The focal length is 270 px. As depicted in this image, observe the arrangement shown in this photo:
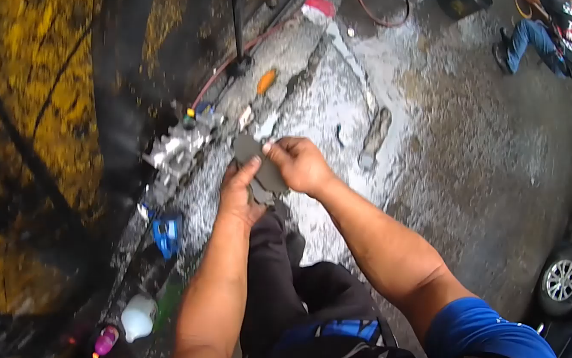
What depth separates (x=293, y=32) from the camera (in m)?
1.139

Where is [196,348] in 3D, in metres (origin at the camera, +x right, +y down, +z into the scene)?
(-0.122, 0.236, 0.297)

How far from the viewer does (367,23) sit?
1.208 meters

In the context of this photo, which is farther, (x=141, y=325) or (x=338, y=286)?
(x=141, y=325)

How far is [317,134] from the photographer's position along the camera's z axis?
118.4cm

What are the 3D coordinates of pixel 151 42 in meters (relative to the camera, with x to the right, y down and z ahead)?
(-0.278, -0.294, 0.452)

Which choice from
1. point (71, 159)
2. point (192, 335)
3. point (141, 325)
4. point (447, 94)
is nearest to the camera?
point (192, 335)

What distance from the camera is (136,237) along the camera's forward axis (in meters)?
1.030

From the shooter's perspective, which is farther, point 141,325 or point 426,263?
point 141,325

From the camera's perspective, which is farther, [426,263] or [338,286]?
[338,286]

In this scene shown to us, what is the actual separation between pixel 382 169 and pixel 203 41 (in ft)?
3.241

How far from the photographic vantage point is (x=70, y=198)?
0.430 m

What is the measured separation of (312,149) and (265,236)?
514mm

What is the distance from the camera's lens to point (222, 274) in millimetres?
372

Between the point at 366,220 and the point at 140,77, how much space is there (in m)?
0.547

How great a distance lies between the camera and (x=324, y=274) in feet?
2.437

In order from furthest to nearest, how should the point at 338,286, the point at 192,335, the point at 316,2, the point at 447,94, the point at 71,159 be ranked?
the point at 447,94
the point at 316,2
the point at 338,286
the point at 71,159
the point at 192,335

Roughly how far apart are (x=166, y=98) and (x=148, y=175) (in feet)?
1.300

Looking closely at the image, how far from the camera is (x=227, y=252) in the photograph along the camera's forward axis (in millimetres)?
398

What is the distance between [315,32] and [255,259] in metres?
1.082

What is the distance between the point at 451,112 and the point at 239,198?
148.7 centimetres

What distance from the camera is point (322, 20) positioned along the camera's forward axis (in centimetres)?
116.4

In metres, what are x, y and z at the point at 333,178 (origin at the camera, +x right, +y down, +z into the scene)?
(0.070, -0.001, 0.384)
